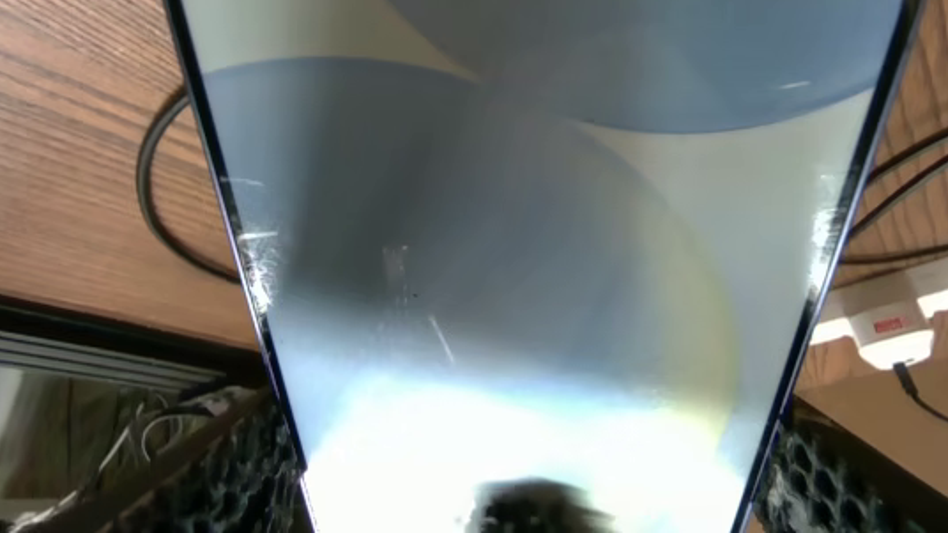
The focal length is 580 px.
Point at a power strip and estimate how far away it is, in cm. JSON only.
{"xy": [878, 310], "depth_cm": 41.4}
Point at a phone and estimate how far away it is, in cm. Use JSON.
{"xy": [543, 96], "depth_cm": 6.0}
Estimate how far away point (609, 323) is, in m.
0.074
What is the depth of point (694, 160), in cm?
6.3
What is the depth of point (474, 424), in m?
0.084
